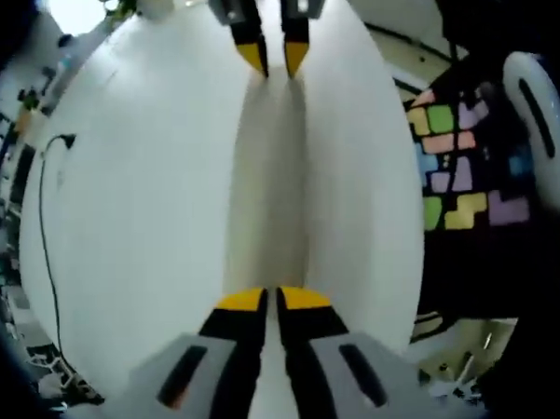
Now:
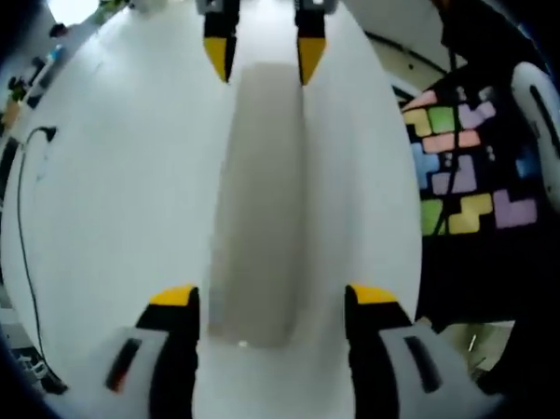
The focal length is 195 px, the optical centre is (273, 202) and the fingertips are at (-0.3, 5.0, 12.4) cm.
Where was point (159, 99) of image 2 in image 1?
[174, 102]
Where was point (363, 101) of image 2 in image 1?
[367, 98]
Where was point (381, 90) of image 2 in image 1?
[384, 87]
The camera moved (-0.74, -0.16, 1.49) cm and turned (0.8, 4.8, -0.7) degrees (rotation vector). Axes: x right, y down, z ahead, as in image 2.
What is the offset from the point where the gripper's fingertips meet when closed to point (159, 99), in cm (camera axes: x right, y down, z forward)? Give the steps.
Match in image 1: (174, 102)
Lens distortion: too large to triangulate
Depth ≈ 17.5 cm
Right of the camera ≈ -13.3 cm
Down from the camera ≈ -12.1 cm
Offset = (right, down, depth) - fingertips = (-13.3, -12.1, 17.5) - (-0.3, 5.0, 12.4) = (-13.0, -17.1, 5.1) cm
Between the fingers? no
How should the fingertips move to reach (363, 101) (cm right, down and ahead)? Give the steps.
Match in image 1: (367, 98)
Lens distortion: too large to triangulate
Depth ≈ 17.8 cm
Right of the camera ≈ 9.9 cm
Down from the camera ≈ -11.3 cm
Offset = (right, down, depth) - fingertips = (9.9, -11.3, 17.8) - (-0.3, 5.0, 12.4) = (10.2, -16.3, 5.4) cm
Between the fingers? no
